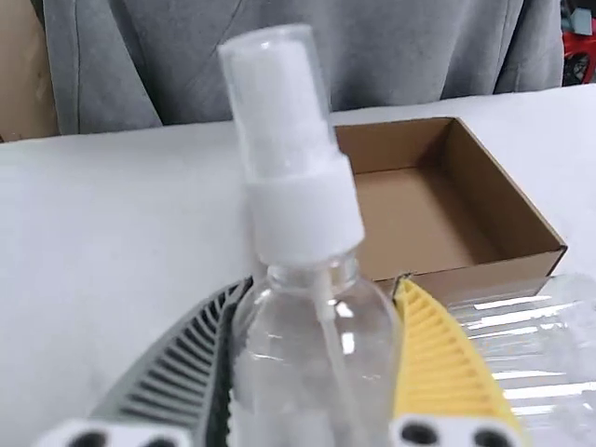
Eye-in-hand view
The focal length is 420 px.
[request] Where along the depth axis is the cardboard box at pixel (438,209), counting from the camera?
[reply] 0.355 m
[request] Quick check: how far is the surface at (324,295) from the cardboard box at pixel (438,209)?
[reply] 0.260 m
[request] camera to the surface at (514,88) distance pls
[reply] 0.481 m
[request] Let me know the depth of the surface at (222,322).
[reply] 0.135 m
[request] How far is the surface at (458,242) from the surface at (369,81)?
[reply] 0.199 m
